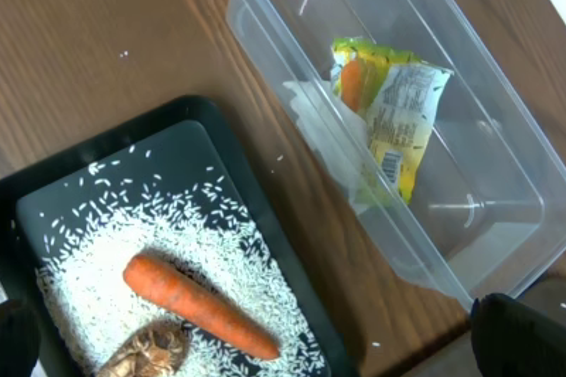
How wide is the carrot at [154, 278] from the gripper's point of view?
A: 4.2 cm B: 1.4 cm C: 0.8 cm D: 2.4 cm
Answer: D
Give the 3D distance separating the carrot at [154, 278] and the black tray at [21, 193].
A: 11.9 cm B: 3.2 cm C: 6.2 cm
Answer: A
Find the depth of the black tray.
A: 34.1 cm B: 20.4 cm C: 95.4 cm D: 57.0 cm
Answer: A
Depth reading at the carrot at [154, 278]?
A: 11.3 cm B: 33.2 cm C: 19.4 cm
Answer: B
